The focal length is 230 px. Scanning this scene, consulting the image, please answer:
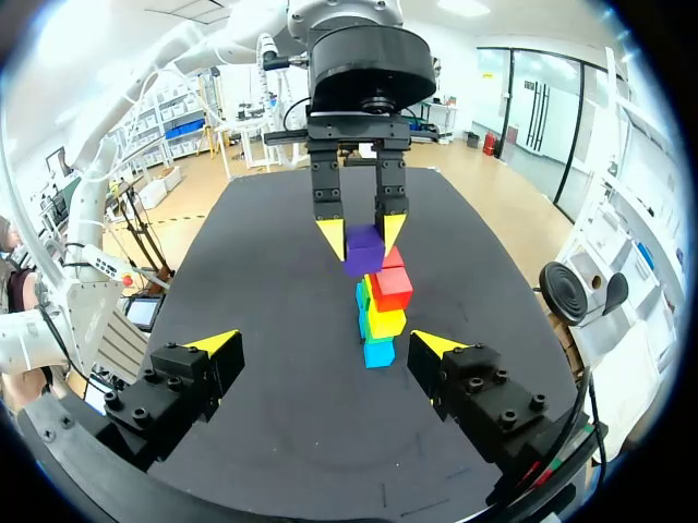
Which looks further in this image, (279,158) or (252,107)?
(279,158)

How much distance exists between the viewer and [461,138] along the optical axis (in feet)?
13.432

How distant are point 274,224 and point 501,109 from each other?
4991 mm

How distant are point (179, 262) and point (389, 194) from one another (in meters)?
1.831

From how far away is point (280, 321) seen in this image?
0.305 metres

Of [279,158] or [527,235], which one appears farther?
[279,158]

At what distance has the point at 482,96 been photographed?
128.95 inches

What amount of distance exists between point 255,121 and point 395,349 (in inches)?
86.47

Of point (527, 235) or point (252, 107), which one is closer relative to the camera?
point (527, 235)

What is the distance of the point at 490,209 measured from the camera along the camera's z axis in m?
1.981

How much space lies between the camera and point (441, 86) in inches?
133.93

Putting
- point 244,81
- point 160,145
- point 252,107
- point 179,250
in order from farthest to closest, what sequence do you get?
point 244,81, point 160,145, point 252,107, point 179,250

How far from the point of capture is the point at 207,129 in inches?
129.77

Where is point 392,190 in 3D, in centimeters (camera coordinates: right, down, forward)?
(4.6, -5.1, 17.5)

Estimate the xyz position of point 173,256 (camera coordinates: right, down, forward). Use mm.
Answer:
(-1314, 23, 1562)

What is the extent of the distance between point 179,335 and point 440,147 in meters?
4.310

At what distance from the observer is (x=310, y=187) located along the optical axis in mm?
592

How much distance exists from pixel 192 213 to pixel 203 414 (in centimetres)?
247.3

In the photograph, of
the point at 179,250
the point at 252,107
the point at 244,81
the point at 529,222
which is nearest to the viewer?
the point at 179,250

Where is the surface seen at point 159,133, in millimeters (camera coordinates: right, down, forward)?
(-3536, -2443, 3181)

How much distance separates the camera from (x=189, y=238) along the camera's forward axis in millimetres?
1728

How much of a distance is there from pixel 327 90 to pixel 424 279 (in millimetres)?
323

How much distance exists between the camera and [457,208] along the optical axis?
515mm
